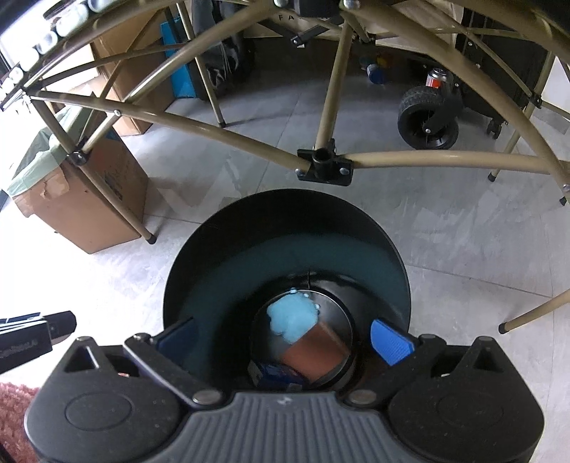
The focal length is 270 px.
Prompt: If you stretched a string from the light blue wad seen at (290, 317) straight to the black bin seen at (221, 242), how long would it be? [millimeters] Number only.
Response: 224

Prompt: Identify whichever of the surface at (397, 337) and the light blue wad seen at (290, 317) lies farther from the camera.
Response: light blue wad seen at (290, 317)

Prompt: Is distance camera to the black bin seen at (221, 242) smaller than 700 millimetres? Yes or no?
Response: Yes.

